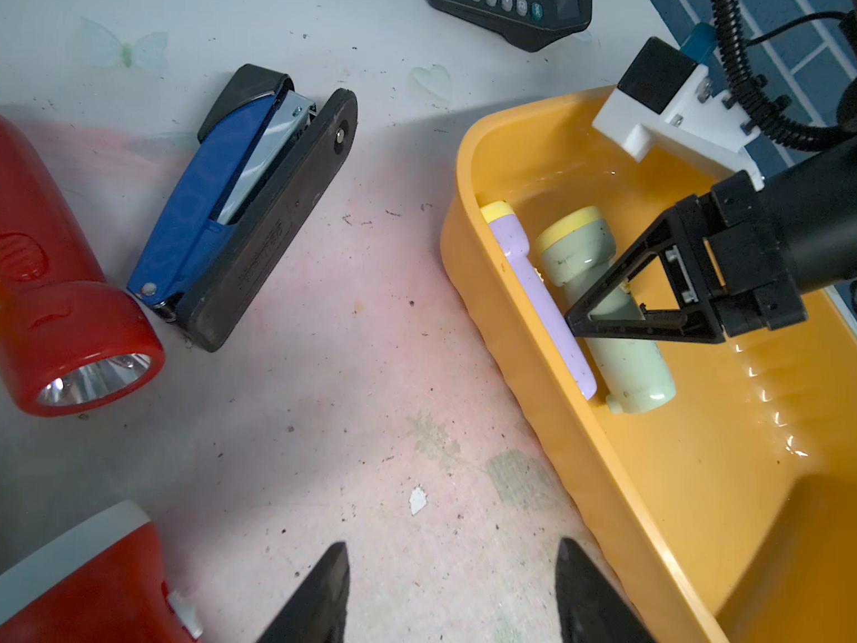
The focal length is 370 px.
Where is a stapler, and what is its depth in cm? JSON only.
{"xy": [273, 150], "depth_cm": 20.0}
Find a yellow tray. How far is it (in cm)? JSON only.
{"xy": [762, 500], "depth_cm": 28.6}
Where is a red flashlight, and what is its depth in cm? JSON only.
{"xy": [77, 349], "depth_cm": 13.2}
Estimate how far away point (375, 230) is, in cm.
23.8
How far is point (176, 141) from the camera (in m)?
0.211
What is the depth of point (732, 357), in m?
0.318
